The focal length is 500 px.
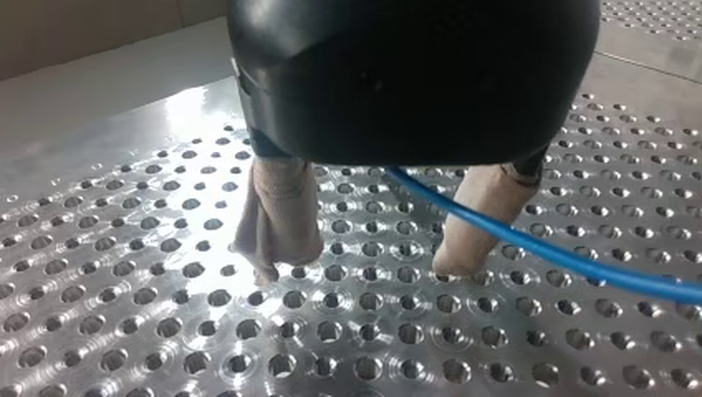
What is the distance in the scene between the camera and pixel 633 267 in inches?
7.72

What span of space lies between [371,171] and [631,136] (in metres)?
0.14

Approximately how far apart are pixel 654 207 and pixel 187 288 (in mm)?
202

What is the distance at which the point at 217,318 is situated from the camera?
182mm

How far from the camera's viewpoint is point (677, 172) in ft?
0.80

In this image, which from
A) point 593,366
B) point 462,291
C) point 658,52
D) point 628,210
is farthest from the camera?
point 658,52

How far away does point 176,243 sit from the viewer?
0.21 m

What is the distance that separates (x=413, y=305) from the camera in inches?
7.24

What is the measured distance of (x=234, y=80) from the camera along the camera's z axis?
339mm

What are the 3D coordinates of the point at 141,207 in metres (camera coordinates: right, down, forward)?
(-0.100, -0.003, 0.234)

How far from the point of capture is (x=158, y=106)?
1.028ft

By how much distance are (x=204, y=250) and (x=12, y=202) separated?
0.349ft

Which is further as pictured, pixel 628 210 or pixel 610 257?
pixel 628 210

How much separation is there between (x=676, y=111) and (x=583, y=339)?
0.631ft

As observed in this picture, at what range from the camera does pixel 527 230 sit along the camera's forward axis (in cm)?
21.4

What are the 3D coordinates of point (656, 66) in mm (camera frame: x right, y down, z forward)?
(202, -99, 341)

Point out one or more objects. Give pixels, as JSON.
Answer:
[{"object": "blue cable", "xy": [563, 257]}]

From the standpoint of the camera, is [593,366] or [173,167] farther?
[173,167]
